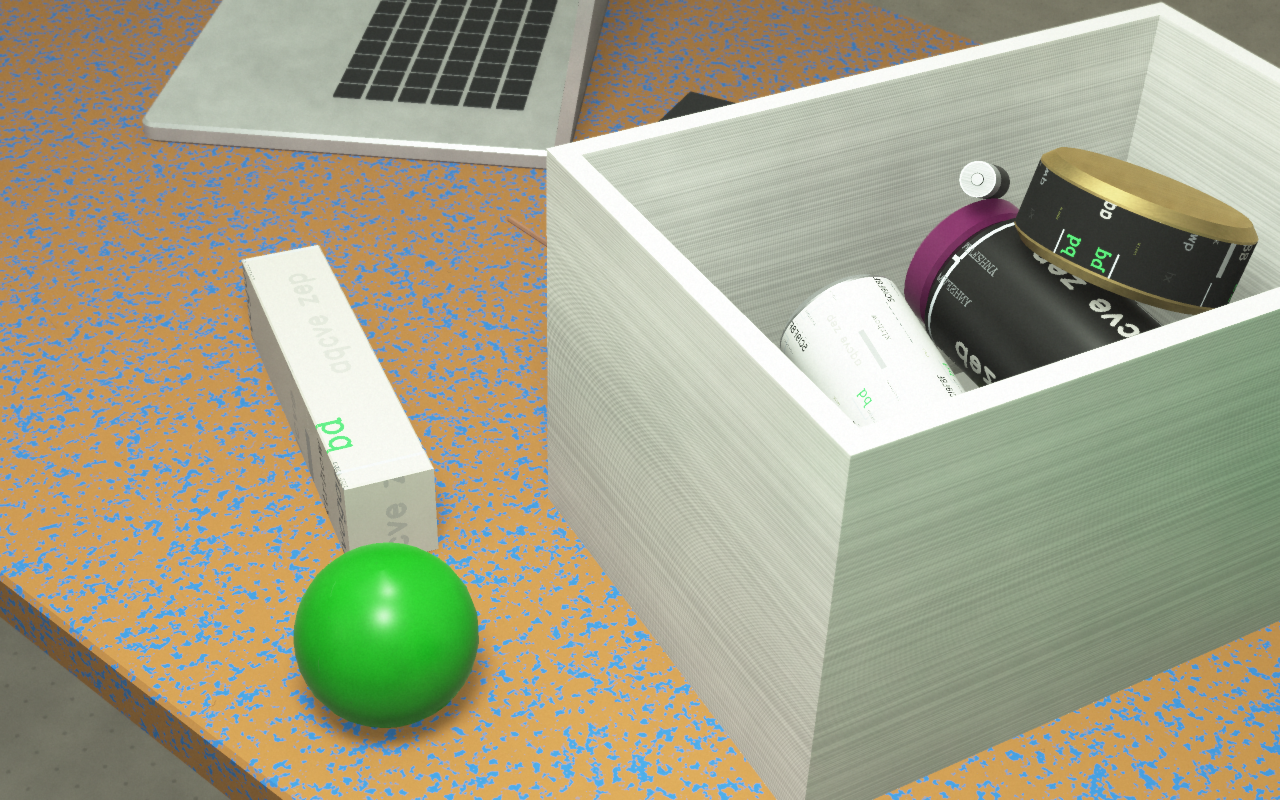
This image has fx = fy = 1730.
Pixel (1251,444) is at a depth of 24.0 inches.
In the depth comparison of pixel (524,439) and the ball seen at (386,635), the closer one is the ball seen at (386,635).
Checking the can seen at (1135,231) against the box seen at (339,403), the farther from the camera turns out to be the box.
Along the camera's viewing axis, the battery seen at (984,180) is 26.5 inches out.
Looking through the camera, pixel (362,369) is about 29.1 inches away.
